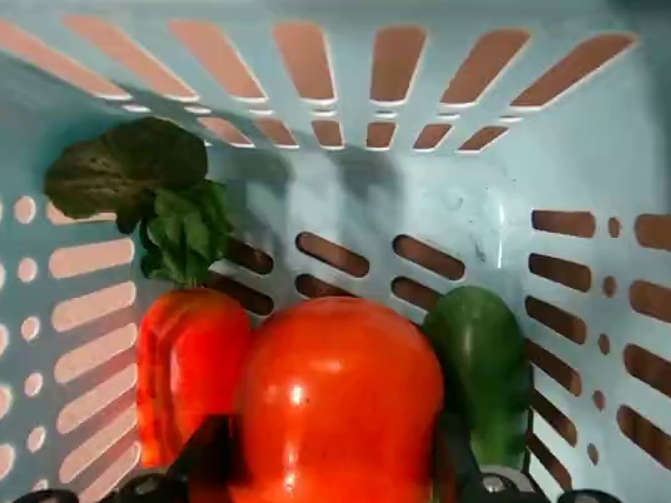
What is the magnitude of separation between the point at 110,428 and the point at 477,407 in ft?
0.437

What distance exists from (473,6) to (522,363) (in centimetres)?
14.0

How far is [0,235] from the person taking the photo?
0.423 feet

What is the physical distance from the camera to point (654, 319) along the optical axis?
0.113m

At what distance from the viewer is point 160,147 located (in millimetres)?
155

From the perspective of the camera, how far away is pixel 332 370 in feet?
0.441

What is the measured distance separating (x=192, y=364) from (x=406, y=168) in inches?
4.40

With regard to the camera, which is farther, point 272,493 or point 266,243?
point 266,243

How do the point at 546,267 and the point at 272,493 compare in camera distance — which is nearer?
the point at 272,493

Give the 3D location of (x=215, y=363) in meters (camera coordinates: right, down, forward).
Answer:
(-0.042, 0.040, 0.174)

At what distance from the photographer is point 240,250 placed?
8.22 inches

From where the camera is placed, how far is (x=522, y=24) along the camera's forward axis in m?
0.075

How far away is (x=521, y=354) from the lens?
17.6 cm

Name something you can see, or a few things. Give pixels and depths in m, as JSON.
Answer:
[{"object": "squashy tomato", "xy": [337, 384], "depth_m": 0.133}, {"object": "basket", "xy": [373, 189], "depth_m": 0.203}]

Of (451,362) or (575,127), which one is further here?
(451,362)

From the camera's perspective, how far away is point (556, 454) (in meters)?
0.158

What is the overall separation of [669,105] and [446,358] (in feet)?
0.371

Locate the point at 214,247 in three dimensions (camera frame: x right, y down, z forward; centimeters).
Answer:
(-4.7, -0.2, 19.1)
